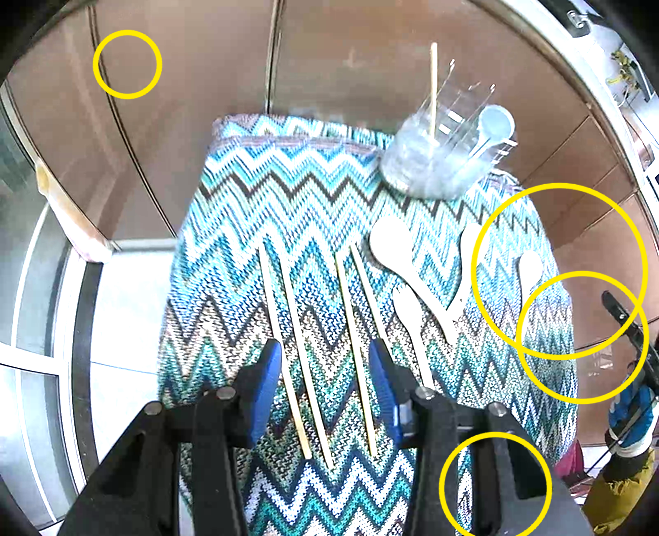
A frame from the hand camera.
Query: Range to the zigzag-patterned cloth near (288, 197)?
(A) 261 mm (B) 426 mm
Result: (A)
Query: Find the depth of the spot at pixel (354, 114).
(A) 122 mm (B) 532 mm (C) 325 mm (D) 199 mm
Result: (C)
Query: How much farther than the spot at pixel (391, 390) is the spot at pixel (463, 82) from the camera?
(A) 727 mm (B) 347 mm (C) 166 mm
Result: (C)
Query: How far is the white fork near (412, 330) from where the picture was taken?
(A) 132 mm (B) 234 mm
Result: (B)
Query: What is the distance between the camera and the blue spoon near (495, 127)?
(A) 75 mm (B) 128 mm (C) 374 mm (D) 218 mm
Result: (D)
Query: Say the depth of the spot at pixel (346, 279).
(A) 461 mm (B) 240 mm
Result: (B)
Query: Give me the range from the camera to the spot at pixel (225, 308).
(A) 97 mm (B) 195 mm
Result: (B)
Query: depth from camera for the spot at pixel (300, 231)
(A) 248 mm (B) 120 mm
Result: (A)
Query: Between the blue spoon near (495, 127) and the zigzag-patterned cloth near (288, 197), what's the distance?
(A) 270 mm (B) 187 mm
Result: (A)
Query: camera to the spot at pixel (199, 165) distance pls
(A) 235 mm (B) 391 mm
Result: (B)
